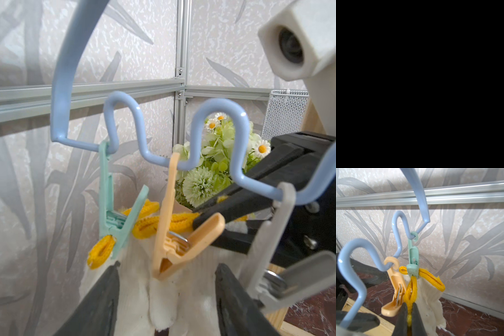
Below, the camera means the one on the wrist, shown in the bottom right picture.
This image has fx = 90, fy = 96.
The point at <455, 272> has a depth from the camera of fifteen inches.
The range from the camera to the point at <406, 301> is four inches.
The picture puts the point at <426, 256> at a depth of fifteen inches.
